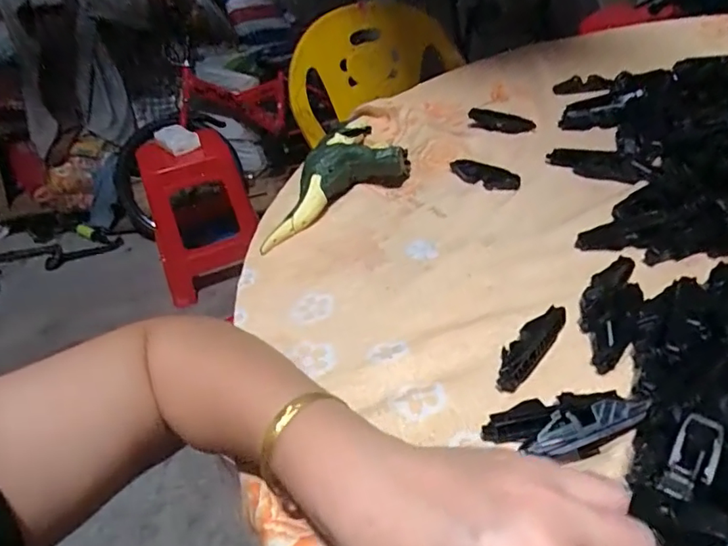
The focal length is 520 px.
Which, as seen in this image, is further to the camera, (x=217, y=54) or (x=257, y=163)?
(x=257, y=163)

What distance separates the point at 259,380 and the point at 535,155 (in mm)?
444

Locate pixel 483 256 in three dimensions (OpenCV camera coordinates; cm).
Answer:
(10.6, -1.4, 46.1)

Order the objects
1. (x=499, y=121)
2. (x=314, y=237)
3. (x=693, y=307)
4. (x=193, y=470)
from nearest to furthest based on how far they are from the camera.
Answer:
(x=693, y=307)
(x=314, y=237)
(x=499, y=121)
(x=193, y=470)

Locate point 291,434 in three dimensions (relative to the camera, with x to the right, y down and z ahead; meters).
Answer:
(-0.034, 0.076, 0.246)

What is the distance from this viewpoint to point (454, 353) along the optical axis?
36.9 centimetres

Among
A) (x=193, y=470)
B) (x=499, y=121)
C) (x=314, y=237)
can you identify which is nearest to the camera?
(x=314, y=237)

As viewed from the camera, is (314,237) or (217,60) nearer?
(314,237)

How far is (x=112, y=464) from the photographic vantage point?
0.274 m

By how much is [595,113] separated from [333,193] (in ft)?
1.111

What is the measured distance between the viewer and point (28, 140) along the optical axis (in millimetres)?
1641

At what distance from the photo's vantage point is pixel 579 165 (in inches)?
21.86

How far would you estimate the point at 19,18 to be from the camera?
4.388 ft

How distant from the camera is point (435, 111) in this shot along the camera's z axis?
750mm

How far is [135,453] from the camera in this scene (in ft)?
0.933

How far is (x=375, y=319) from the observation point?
0.411 m

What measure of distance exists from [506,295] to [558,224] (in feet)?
0.365

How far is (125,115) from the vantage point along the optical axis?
1.662m

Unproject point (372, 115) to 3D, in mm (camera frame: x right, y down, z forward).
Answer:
(12, -229, 757)

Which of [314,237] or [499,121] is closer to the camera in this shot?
[314,237]

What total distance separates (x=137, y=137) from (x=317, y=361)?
1812 mm

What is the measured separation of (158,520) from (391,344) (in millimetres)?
986

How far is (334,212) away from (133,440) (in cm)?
32.3
